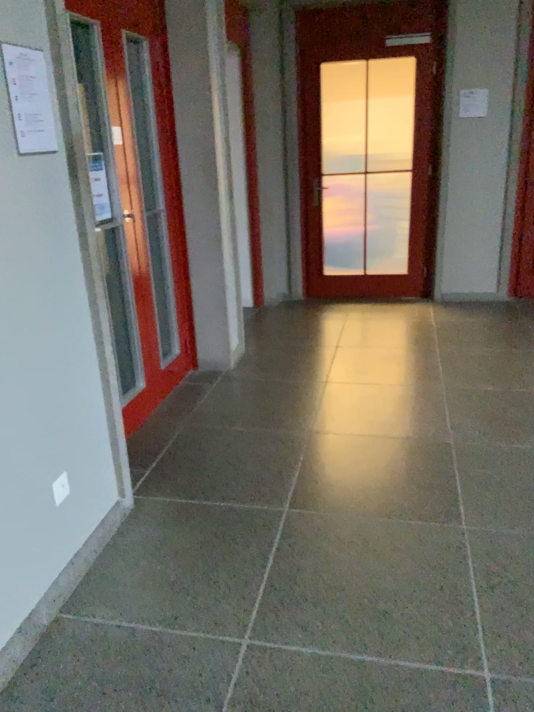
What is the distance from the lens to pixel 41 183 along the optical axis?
1.84 meters

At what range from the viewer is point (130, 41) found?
2969mm

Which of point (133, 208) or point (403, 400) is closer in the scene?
point (133, 208)

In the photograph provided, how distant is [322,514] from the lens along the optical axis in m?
2.37

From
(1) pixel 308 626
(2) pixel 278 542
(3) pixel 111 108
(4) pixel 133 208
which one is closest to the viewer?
(1) pixel 308 626

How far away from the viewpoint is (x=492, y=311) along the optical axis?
489cm

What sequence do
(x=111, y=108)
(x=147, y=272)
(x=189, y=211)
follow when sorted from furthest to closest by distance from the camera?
(x=189, y=211), (x=147, y=272), (x=111, y=108)

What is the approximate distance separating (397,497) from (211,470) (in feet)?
2.76

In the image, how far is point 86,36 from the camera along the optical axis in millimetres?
2559

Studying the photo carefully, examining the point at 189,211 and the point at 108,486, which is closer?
the point at 108,486

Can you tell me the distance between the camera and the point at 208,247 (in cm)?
371

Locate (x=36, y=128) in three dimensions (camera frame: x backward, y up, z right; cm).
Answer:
(-179, 66, -69)

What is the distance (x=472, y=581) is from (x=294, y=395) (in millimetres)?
1661

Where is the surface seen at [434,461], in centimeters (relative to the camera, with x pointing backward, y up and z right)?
(-270, -52, 76)

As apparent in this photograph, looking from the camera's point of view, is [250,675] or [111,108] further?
[111,108]

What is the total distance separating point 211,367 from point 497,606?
7.97 ft

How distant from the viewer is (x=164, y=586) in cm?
201

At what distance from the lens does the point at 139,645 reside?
1784mm

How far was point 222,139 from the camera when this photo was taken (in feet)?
12.0

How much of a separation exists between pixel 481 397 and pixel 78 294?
228cm

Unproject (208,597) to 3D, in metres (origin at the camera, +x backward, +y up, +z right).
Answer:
(-1.95, -0.82, -0.19)

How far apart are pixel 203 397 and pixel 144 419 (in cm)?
41

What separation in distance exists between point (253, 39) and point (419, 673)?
4.84 metres
